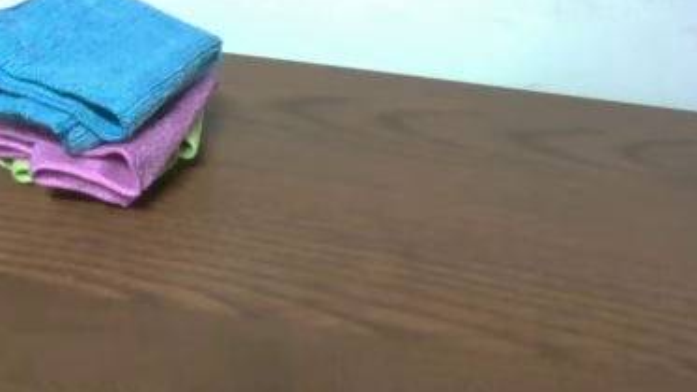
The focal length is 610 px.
- In the actual world, the folded purple cloth @ [114, 155] is how far from the point at [62, 178]? No need to be exact. Use a full sentence.
- The 3D distance between the folded purple cloth @ [114, 155] and the point at [62, 178] comes to 4 cm.
- does the folded purple cloth @ [114, 155] exceed 15 cm in distance from the camera
Write 1 for yes and 0 for no.
- 1
- is the point at [62, 178] behind the point at [630, 230] depth-wise
Write 1 for yes and 0 for no.
- 0
